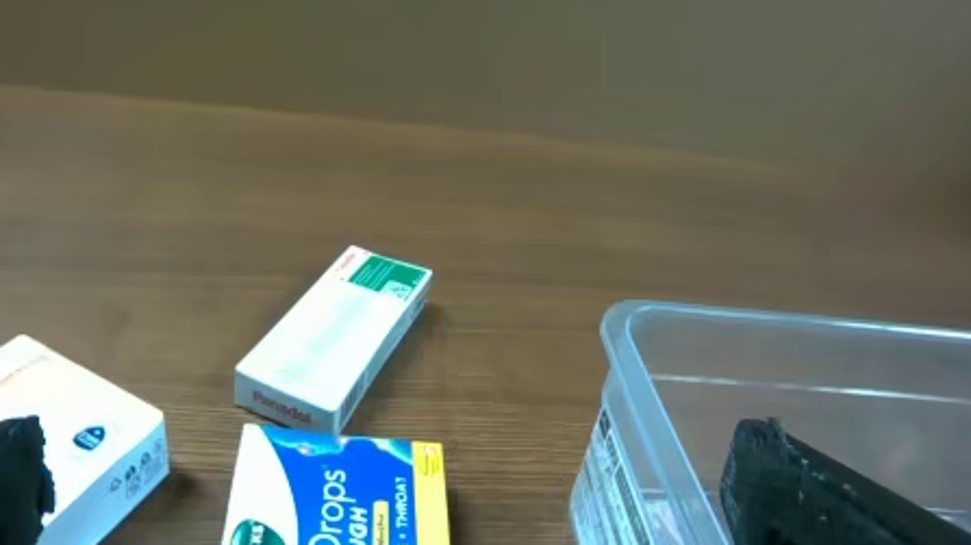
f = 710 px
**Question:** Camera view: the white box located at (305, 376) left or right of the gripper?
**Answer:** Compared with the jaws, the white box located at (305, 376) is off to the left.

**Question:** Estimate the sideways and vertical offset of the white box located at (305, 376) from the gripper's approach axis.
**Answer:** The alignment correction needed for the white box located at (305, 376) in the tool frame is 3.7 cm to the left and 12.8 cm down.

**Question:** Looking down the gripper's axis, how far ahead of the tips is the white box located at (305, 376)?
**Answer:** To be level with the white box located at (305, 376), the gripper must still advance 17.0 cm.

